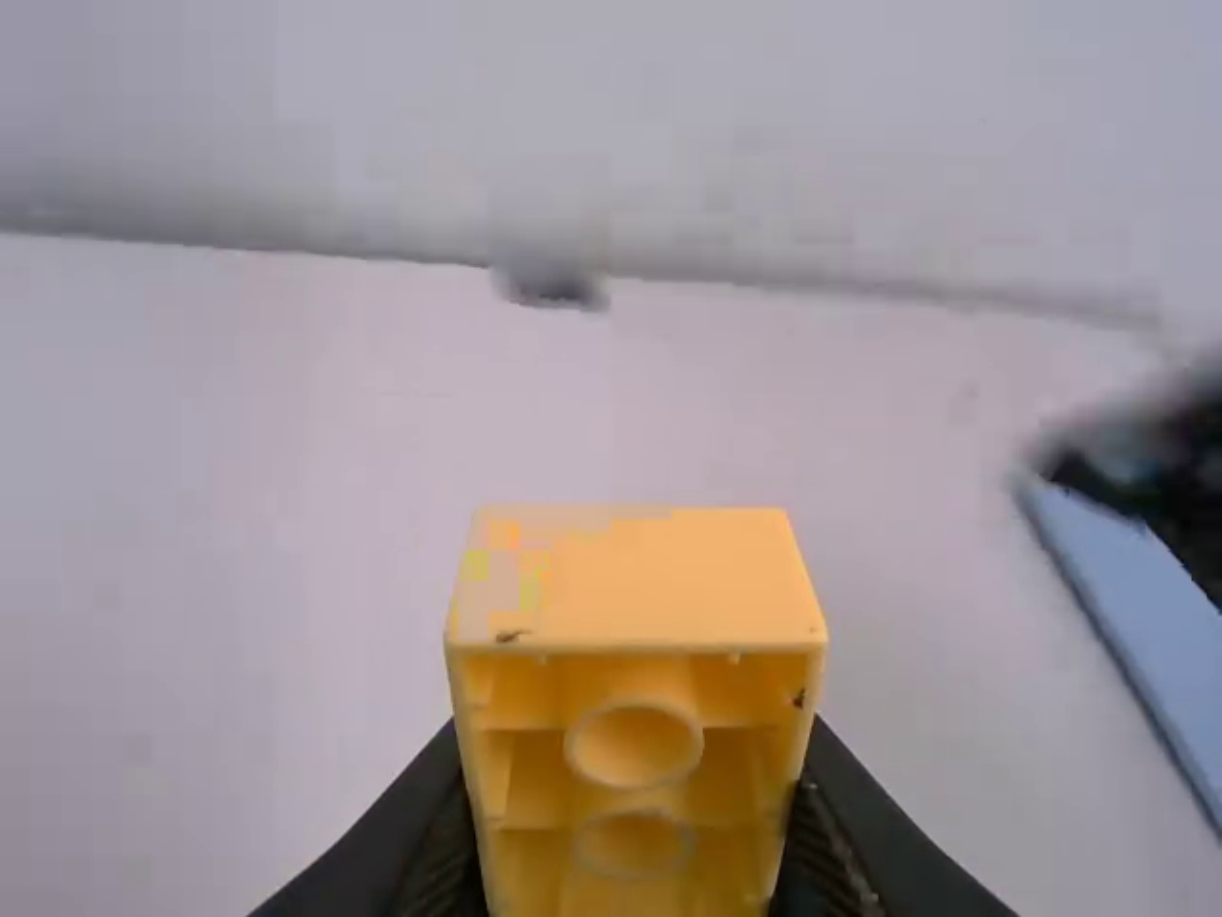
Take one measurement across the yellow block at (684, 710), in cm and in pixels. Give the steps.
Actual size ≈ 3.3 cm
Opposite edges: (453, 710), (814, 710)
Size in pixels = 814 − 453 = 361 px
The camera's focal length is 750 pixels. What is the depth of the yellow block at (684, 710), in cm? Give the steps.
Depth = focal length × actual size / size in pixels = 750 × 3.3 / 361 = 6.9 cm
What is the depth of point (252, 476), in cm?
32.7
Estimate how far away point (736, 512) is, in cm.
8.3
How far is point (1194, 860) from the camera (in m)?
0.47
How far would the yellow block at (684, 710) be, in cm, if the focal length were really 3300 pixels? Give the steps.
Depth = focal length × actual size / size in pixels = 3300 × 3.3 / 361 = 30.2 cm
